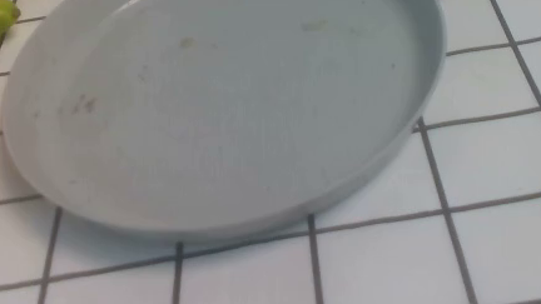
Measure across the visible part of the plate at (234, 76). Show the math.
Real size ~ 18.7 cm
Edge pixels: (10, 153), (441, 15)
Size in the image = sqrt((441 - 10)**2 + (153 - 15)**2) = 453 px
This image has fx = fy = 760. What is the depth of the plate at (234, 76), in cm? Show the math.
Depth = focal length * real size / size in the image = 760 * 18.7 / 453 = 31.4 cm
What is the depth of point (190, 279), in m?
0.27
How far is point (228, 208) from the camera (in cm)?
28.6
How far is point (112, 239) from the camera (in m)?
0.28
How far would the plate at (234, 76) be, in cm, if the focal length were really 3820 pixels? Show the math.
Depth = focal length * real size / size in the image = 3820 * 18.7 / 453 = 157.7 cm
